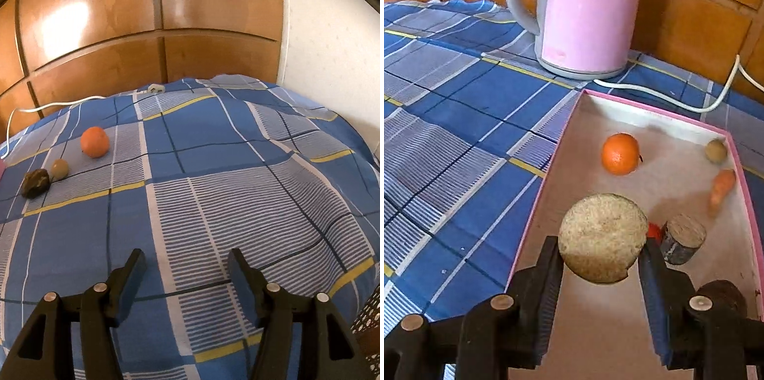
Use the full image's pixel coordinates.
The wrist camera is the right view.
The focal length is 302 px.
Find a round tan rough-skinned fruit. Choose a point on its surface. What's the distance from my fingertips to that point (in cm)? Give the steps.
Where the fingertips would meet: at (598, 242), depth ≈ 13.1 cm
Round tan rough-skinned fruit: at (604, 238), depth ≈ 10.2 cm
Forward = object depth - fingertip depth = 10.2 - 13.1 = -2.9 cm
Right of the fingertips ≈ 0.2 cm
Down from the fingertips ≈ -0.9 cm
Distance = √(forward² + right² + down²) = √((-2.9)² + 0.2² + (-0.9)²) = 3.0 cm
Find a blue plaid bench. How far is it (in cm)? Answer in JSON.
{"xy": [405, 137], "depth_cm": 27.7}
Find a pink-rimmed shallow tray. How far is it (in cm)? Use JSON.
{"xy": [753, 243], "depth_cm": 23.1}
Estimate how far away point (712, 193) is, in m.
0.290
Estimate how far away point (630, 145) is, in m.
0.269
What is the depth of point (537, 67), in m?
0.428
